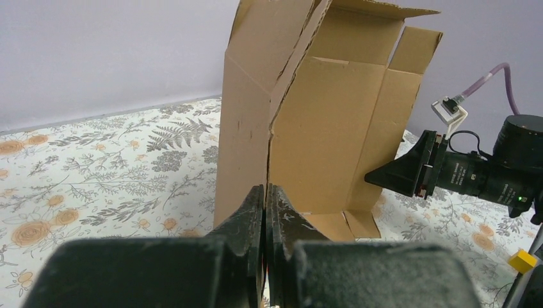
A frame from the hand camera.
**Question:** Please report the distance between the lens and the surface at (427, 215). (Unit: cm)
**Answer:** 54.0 centimetres

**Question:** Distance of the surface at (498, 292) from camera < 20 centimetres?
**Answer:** no

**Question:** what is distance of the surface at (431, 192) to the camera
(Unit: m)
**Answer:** 0.397 metres

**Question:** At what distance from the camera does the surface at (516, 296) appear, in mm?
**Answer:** 429 millimetres

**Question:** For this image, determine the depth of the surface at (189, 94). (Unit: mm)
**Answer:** 710 millimetres

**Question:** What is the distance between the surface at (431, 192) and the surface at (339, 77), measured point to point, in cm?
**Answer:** 21.5 centimetres

